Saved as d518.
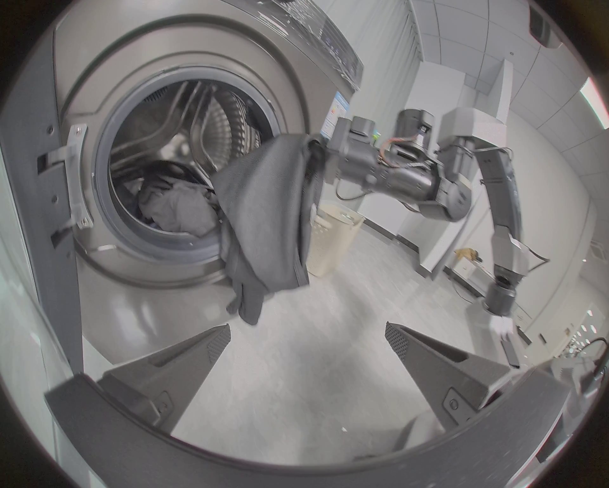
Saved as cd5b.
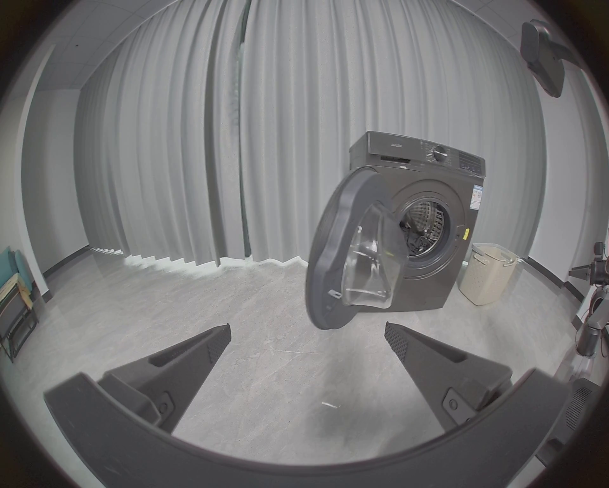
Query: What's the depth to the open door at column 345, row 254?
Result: 30.8 centimeters.
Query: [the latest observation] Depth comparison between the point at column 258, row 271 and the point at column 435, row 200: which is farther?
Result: The point at column 258, row 271.
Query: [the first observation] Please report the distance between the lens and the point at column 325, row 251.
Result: 82.0 centimeters.
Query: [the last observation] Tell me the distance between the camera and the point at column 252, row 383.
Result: 48.8 centimeters.
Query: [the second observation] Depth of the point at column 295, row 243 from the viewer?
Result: 132.1 centimeters.
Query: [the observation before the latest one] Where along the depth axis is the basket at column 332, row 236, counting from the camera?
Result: 77.5 centimeters.
